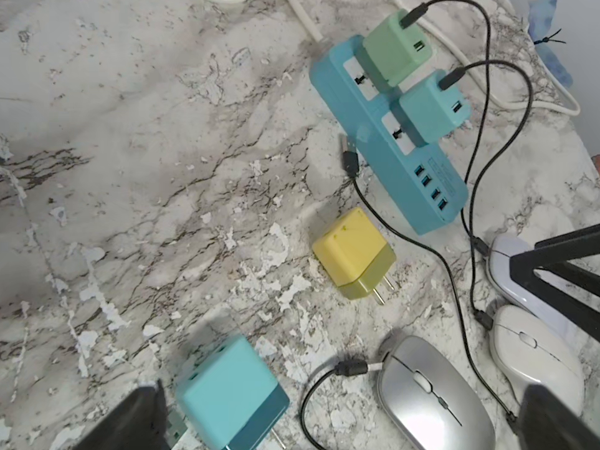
Q: How should the TCP move vertically in its camera image, up or down, to point straight at the green charger at column 390, row 48?
A: down
B: up
A: B: up
Q: How much more forward travel do the fingers need to be level with the green charger at column 390, row 48?
A: 25 cm
B: 80 cm
C: 45 cm
A: A: 25 cm
Q: how much left or right till im lined up with the teal charger at column 432, row 110
A: left by 7 cm
B: right by 7 cm
A: B: right by 7 cm
Q: Is the green charger at column 390, row 48 left or right of the gripper, and by how much?
A: left by 4 cm
B: right by 4 cm
A: B: right by 4 cm
Q: How far from the tips of my gripper is the blue power strip at column 442, row 210?
A: 25 cm
B: 45 cm
C: 142 cm
D: 80 cm
A: A: 25 cm
Q: Going 10 cm along the direction the fingers point: short of the teal charger at column 432, row 110 still?
A: Yes
B: No
A: A: Yes
